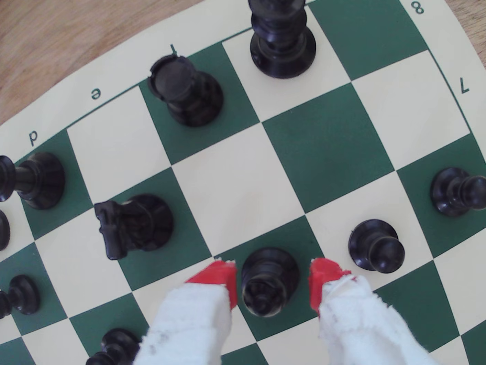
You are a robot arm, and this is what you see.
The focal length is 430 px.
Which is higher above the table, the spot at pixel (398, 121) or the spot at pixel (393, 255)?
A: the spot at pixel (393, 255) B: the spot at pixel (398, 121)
A: the spot at pixel (393, 255)
